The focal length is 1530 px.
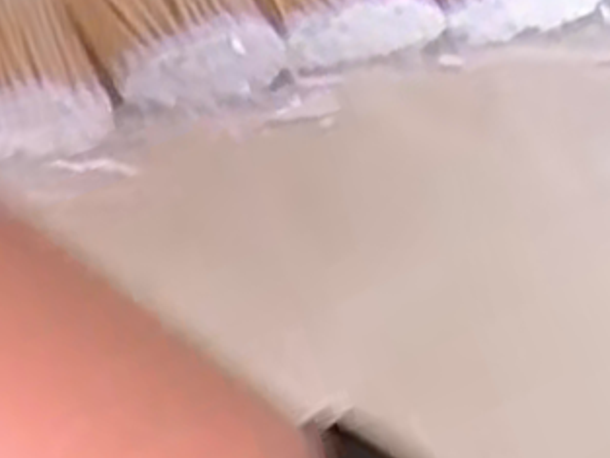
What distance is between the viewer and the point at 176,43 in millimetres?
509

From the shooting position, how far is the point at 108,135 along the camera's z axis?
0.51 meters

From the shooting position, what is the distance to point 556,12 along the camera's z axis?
568 millimetres

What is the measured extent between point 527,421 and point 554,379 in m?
0.02

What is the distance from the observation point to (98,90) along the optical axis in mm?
507

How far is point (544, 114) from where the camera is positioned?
544mm

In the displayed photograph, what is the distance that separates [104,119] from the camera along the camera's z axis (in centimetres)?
51.1

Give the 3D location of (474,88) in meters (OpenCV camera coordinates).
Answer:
(0.059, -0.049, 0.545)

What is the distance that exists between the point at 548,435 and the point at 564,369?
2.6 cm

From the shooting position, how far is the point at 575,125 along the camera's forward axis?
0.54 meters

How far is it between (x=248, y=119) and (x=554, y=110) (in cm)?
10.9

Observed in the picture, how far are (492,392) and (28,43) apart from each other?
20.1cm

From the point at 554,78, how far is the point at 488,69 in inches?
0.91

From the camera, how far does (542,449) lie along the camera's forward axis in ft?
1.52

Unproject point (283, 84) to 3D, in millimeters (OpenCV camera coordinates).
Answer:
(-8, -50, 535)

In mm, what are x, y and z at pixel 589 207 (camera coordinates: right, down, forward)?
(94, -7, 524)

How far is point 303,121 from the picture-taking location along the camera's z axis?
1.701ft

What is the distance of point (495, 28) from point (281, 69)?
0.271 ft
